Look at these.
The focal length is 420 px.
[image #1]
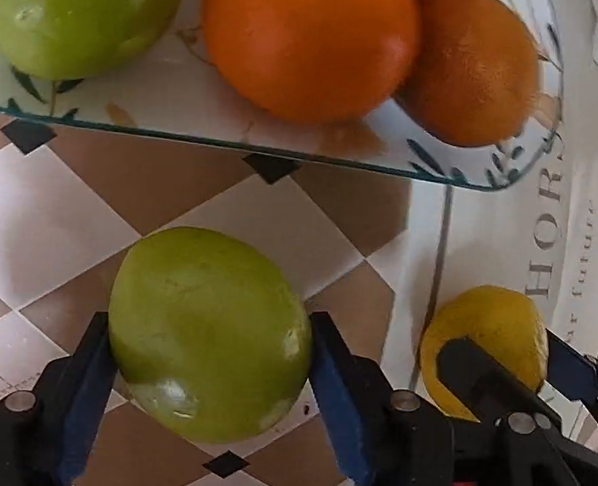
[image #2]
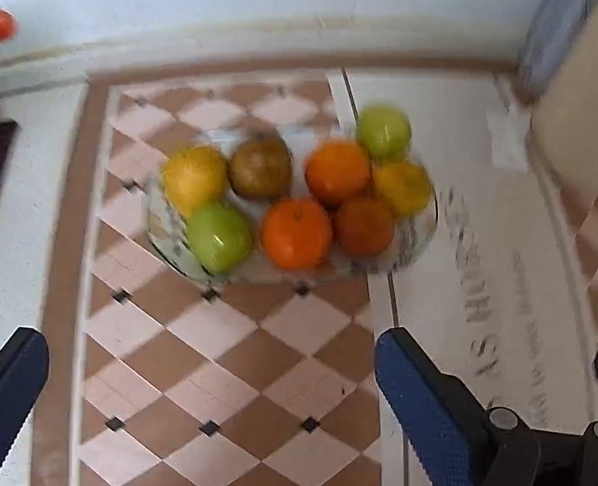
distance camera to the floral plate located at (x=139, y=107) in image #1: 10 cm.
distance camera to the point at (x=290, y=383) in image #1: 10 cm.
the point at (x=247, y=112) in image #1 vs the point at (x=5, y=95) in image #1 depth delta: 3 cm.
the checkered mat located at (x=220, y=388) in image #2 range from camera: 33 cm.
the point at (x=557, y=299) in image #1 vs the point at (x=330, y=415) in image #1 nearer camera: The point at (x=330, y=415) in image #1.
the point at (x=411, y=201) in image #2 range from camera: 35 cm.
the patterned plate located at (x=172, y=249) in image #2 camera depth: 35 cm.
